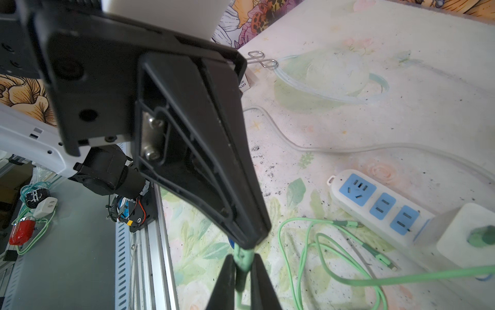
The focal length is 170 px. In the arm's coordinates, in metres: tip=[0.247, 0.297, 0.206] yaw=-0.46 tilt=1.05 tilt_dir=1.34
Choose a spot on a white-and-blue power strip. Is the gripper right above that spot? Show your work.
White-and-blue power strip: pixel (375, 203)
Going straight down, the gripper lands at: (292, 269)
Gap right in the picture ≈ 0.120 m
Gap up in the picture ≈ 0.069 m
Picture right, in the arm's axes = (cos(yaw), sin(yaw)) = (cos(-0.46), sin(-0.46)) = (0.896, -0.444)
Picture up, in the arm's axes = (-sin(yaw), cos(yaw)) = (0.444, 0.896)
Move = gap right × picture right + gap up × picture up = 0.120 × (0.896, -0.444) + 0.069 × (0.444, 0.896) = (0.138, 0.009) m
New position = tip + move = (0.247, 0.297) + (0.138, 0.009) = (0.385, 0.306) m
Length of the move = √(0.138² + 0.009²) = 0.138 m
Lined up (within 0.02 m)? 0.138 ≥ 0.02, so no
